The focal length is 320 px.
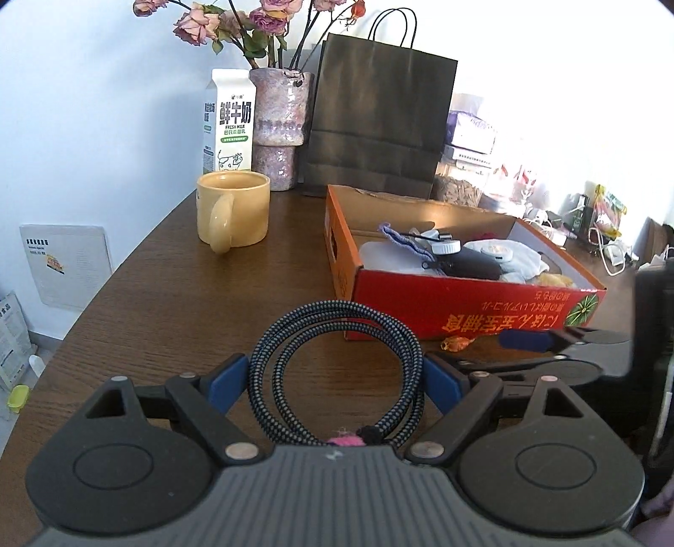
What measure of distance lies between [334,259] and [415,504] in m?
0.299

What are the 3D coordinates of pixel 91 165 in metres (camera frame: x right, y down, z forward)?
(-0.645, -0.290, 0.612)

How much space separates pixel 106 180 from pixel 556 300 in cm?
95.0

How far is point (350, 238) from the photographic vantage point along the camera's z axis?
26.9 centimetres

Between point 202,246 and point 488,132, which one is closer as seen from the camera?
point 202,246

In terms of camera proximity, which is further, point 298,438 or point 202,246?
point 202,246

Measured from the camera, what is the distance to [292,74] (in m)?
0.472

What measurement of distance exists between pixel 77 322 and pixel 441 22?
82.8 cm

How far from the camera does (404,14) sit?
19.05 inches

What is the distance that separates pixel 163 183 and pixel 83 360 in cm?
60.1

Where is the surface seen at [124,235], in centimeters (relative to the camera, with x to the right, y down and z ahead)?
(-58.3, -10.8, 72.2)

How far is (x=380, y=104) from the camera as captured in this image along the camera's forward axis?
1.735ft

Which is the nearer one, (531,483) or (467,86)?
(531,483)

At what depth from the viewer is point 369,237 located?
45.9 centimetres

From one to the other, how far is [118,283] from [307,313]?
24.6 centimetres

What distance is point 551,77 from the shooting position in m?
0.569

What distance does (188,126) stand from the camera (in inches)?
23.87

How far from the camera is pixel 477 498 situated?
4.1 cm

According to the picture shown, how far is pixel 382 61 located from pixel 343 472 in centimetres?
62.3

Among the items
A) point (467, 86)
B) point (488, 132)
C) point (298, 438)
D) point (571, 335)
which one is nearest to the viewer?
point (298, 438)

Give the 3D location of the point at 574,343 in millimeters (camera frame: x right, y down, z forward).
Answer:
(174, 50, 180)

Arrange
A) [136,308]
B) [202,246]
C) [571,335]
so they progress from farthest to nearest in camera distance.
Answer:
[202,246] > [136,308] > [571,335]

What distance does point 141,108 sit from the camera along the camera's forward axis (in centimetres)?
56.5
